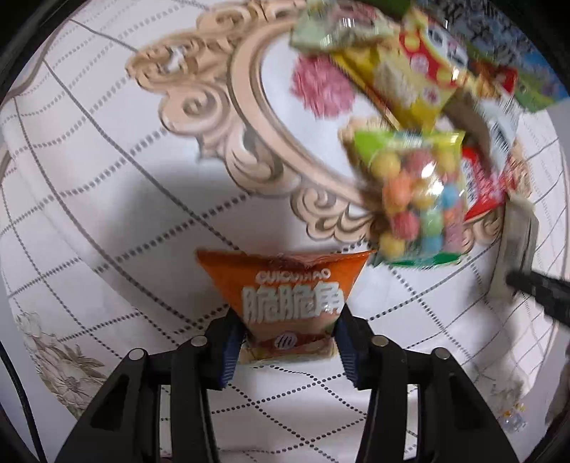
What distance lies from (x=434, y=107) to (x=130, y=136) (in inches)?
7.43

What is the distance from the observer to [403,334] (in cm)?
13.1

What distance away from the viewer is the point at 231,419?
0.129 m

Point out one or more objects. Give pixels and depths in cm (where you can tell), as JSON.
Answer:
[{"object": "orange snack bag", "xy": [285, 285], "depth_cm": 8.7}, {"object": "red packet", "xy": [488, 182]}, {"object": "beige scroll ornament", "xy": [228, 107], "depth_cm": 10.5}, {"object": "patterned tablecloth", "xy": [107, 214], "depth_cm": 10.3}]

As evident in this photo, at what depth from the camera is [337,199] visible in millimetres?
116

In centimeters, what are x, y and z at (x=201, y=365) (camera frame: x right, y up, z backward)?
(-3.0, -4.4, -6.4)

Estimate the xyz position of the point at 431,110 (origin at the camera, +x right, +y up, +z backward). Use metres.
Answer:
(0.089, 0.080, -0.095)

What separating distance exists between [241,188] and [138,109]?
3.54 inches

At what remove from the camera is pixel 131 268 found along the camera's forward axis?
4.59 inches

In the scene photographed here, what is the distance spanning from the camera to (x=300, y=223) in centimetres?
11.9

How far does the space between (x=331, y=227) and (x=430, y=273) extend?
3.14 inches

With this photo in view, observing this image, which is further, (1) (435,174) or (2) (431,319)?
(2) (431,319)

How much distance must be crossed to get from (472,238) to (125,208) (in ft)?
0.758

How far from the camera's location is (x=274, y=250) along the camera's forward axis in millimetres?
121

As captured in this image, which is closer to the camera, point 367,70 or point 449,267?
point 367,70

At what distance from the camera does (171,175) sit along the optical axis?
11.0 cm

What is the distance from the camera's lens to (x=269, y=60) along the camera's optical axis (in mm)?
98
